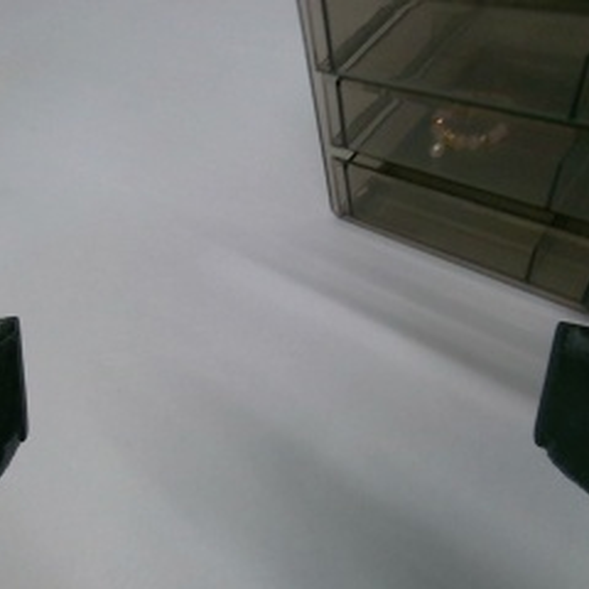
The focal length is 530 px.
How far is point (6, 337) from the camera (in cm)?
8.2
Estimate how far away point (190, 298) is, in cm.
22.9
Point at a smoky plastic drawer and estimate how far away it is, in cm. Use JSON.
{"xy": [499, 153], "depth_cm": 15.3}
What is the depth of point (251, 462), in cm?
18.0
